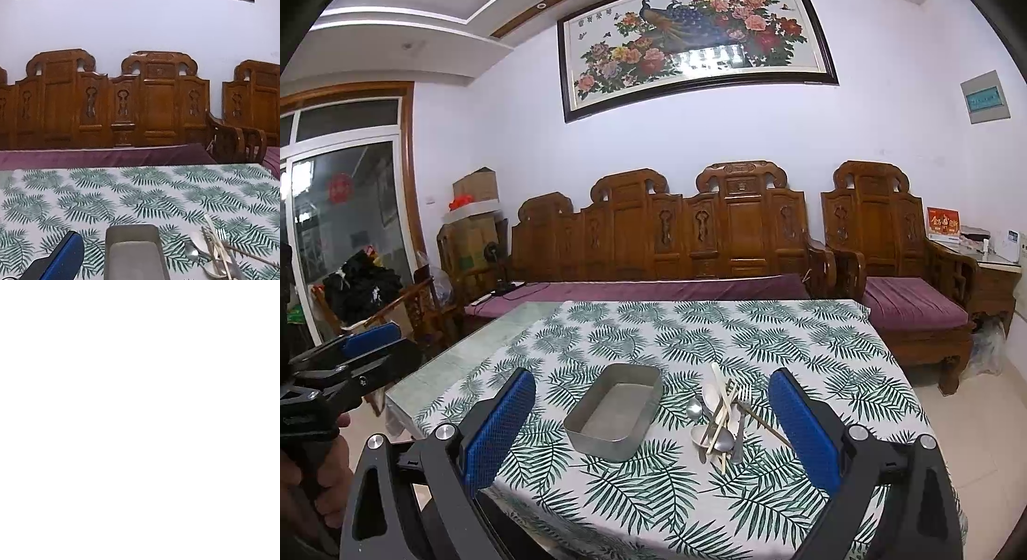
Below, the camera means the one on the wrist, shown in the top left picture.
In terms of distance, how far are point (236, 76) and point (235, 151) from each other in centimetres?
78.9

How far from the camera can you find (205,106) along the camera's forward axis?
1669mm

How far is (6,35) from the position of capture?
1573 millimetres

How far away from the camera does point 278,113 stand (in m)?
1.67

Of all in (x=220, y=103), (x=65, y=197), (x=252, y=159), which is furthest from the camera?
(x=220, y=103)

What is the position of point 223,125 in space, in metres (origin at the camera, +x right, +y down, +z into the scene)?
(0.461, -0.083, 1.310)

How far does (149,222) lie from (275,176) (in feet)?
2.78

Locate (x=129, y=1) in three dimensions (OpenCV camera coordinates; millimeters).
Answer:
(-113, -990, 1549)

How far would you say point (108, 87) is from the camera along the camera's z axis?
1.65 metres

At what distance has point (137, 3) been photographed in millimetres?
1557

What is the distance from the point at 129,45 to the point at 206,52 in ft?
1.82

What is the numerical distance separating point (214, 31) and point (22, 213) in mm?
1642

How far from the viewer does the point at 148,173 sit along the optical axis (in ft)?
3.20

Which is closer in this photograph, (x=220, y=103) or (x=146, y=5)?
(x=146, y=5)

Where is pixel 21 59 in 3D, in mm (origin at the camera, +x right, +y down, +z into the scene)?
(-912, -609, 1627)

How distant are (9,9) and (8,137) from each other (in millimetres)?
993

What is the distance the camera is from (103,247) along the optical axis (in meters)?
0.55

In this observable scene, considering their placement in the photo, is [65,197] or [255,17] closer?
[65,197]

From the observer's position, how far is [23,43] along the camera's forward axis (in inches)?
62.87

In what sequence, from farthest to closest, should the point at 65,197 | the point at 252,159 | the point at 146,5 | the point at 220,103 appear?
the point at 220,103 → the point at 146,5 → the point at 252,159 → the point at 65,197

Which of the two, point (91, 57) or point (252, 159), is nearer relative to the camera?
point (252, 159)

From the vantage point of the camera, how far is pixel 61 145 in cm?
164.0

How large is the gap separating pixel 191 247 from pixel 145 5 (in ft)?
5.24
